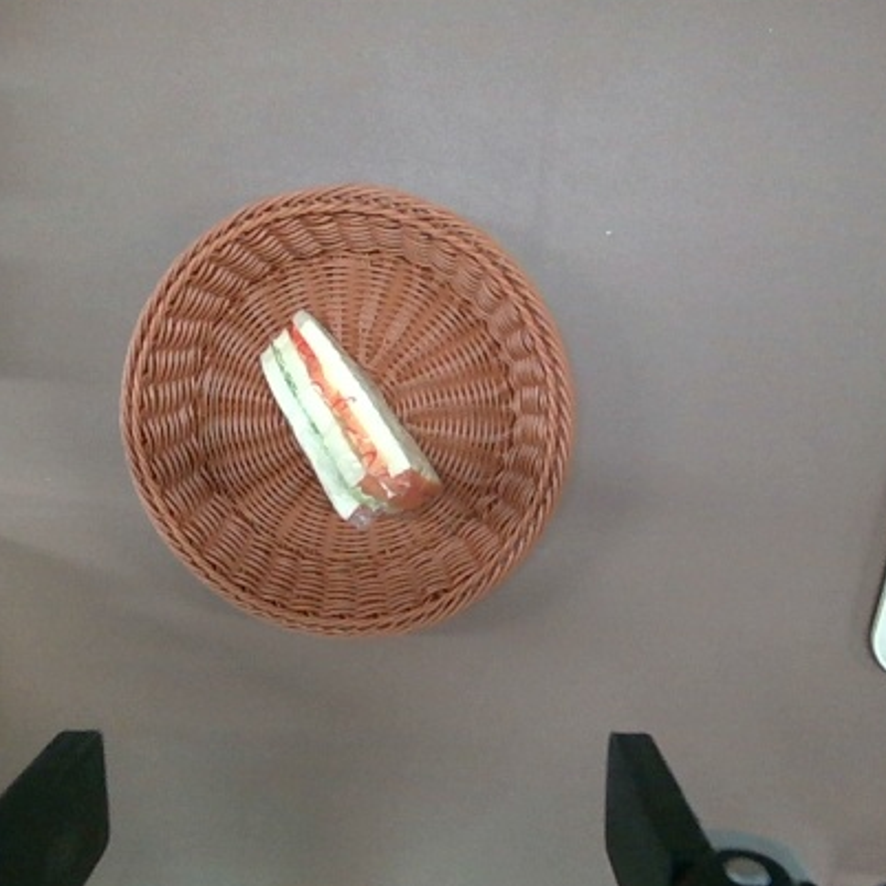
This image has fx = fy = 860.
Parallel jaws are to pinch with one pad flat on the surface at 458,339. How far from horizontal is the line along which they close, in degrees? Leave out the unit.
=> 86
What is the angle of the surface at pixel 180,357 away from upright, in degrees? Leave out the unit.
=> 34
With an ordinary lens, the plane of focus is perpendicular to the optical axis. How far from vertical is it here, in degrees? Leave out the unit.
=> 80
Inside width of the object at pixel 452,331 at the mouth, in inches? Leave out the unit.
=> 10.8
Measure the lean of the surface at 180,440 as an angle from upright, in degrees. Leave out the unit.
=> 35
